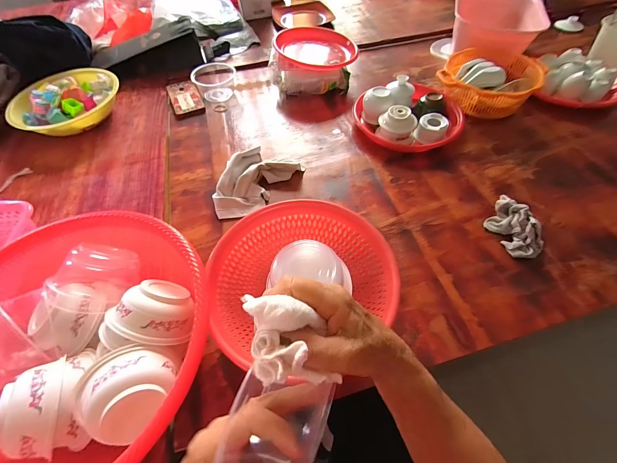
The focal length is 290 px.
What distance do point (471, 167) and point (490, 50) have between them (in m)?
0.357

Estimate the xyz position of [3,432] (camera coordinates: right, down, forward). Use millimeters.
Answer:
(-320, 211, 305)

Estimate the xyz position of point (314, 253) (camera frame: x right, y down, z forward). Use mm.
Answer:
(8, 29, 372)

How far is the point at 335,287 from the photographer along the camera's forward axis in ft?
0.740

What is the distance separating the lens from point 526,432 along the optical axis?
0.370m

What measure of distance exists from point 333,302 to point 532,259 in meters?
0.434

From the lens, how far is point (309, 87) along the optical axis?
2.544ft

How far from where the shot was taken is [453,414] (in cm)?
25.4

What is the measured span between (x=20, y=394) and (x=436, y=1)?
5.115 ft

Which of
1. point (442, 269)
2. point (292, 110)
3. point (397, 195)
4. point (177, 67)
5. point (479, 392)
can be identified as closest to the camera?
point (479, 392)

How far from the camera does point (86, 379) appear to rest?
12.49 inches

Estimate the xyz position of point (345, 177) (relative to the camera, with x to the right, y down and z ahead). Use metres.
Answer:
(0.078, -0.114, 0.616)

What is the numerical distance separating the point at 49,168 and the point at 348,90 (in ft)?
2.548

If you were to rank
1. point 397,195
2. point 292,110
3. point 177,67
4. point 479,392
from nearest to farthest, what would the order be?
point 479,392
point 397,195
point 292,110
point 177,67

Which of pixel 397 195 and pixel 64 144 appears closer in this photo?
pixel 397 195

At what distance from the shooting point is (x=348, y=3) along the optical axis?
112.0 centimetres

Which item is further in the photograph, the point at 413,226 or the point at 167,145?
the point at 167,145

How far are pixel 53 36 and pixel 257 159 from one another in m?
0.681

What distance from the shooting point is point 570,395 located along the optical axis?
0.332m

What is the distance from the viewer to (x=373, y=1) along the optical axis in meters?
1.145

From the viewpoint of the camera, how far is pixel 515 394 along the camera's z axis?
0.378 metres

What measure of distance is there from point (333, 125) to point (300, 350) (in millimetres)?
629

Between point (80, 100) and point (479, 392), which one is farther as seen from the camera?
point (80, 100)
